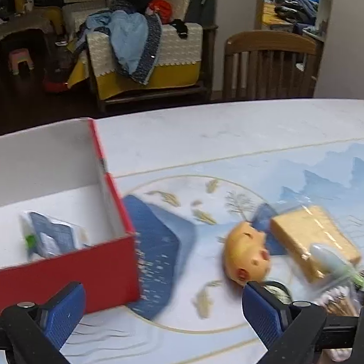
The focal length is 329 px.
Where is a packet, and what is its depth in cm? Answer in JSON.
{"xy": [54, 236], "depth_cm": 34.0}
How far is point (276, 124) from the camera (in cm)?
60.2
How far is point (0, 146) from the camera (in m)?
0.38
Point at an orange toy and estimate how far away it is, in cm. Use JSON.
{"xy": [246, 256], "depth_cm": 31.8}
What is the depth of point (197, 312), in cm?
32.6
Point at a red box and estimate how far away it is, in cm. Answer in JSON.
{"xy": [97, 272], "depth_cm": 27.5}
